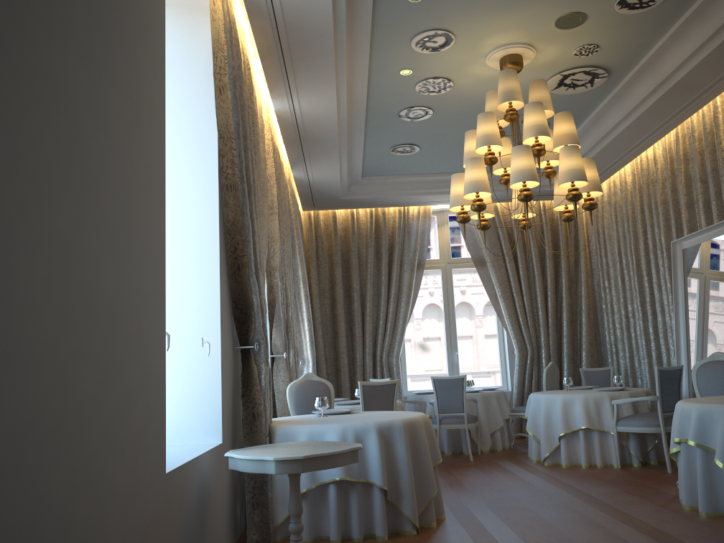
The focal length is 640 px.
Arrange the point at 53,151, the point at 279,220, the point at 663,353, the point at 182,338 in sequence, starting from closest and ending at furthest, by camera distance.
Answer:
the point at 53,151 < the point at 182,338 < the point at 279,220 < the point at 663,353

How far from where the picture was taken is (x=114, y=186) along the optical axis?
2.52 meters

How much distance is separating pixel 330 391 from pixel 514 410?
12.6ft

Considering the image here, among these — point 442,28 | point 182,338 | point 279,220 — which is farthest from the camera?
point 279,220

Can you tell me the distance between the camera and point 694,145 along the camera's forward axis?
7.82m

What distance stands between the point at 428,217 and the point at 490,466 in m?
4.91

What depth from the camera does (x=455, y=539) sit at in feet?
14.8

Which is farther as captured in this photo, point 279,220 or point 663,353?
point 663,353

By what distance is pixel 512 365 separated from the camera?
11062 mm

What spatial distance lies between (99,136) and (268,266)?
4746 mm

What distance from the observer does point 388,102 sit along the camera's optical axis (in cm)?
749

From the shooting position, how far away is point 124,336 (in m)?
2.55

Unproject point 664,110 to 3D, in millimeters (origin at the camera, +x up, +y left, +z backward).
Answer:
(1886, -3556, -7496)

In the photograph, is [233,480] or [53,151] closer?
[53,151]

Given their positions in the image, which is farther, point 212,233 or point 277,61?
point 277,61

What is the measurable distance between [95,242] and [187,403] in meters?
2.37

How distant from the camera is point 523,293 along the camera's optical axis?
11014 millimetres

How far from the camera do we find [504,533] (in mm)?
4607

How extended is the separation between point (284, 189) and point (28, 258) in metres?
6.52

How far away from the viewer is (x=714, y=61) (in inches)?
248

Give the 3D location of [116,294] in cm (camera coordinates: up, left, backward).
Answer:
(-9, 96, -249)

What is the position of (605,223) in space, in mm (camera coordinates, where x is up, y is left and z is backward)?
(802, -4032, -10547)

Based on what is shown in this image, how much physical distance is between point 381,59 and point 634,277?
219 inches
